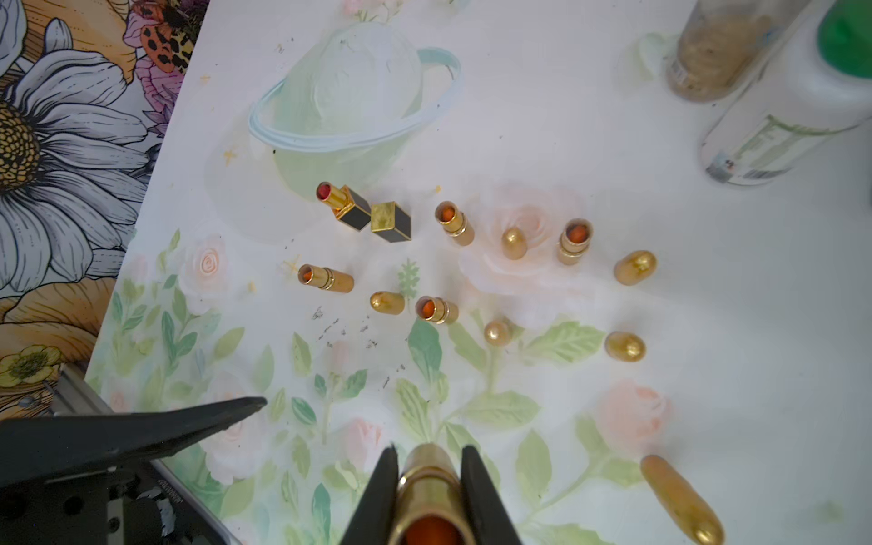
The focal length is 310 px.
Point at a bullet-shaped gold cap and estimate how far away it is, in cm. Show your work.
Position in the image: (688, 509)
Opposite edges: (668, 513), (694, 490)
Span in the image = sqrt((694 - 668)^2 + (513 - 490)^2) = 35 px
Actual span ≈ 1.8 cm
Depth = focal length * actual span / span in the image = 310 * 1.8 / 35 = 15.9 cm
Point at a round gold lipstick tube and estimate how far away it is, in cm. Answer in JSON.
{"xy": [458, 228], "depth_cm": 23.5}
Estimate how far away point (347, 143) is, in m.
0.33
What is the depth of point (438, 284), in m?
0.28
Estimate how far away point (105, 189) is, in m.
0.46
